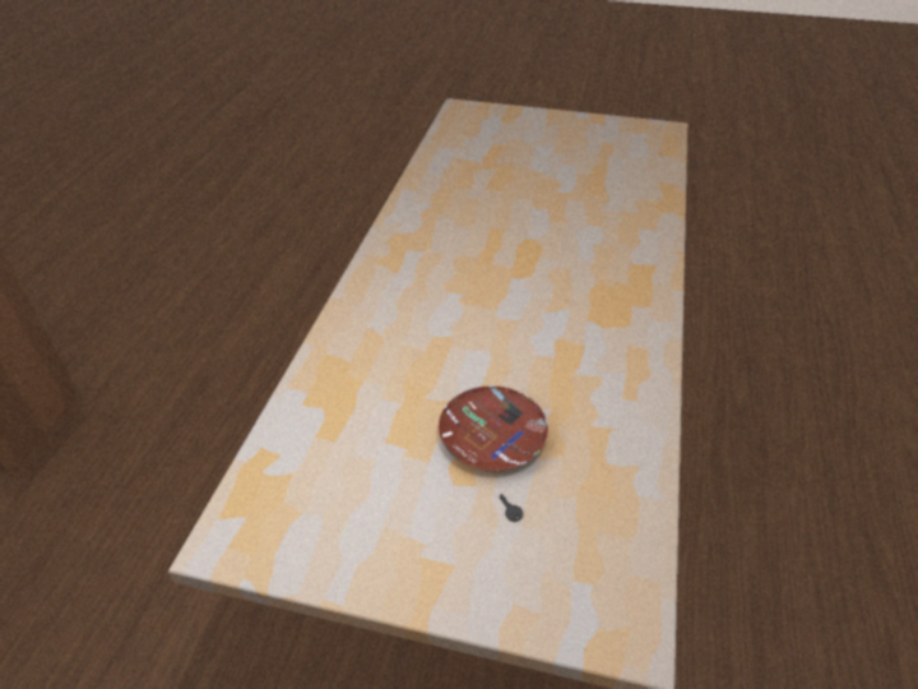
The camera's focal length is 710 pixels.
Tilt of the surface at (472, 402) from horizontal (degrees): 31°
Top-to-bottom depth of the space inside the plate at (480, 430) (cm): 2 cm
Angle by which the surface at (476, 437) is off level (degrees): 0°
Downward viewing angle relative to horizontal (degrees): 43°
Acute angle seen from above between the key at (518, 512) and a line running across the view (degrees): 52°
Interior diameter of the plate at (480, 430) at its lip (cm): 15 cm
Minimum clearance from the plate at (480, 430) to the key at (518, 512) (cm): 3 cm
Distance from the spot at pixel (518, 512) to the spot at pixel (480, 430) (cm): 15 cm
